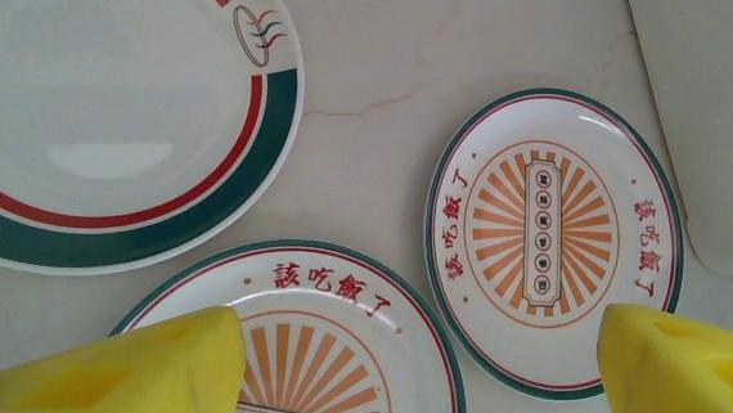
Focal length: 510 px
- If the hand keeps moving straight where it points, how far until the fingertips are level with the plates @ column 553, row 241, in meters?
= 0.187
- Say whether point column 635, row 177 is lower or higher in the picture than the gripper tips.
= higher
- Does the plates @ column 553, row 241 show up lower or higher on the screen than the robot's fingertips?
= higher
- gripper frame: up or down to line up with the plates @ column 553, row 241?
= down
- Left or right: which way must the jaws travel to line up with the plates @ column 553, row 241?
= right
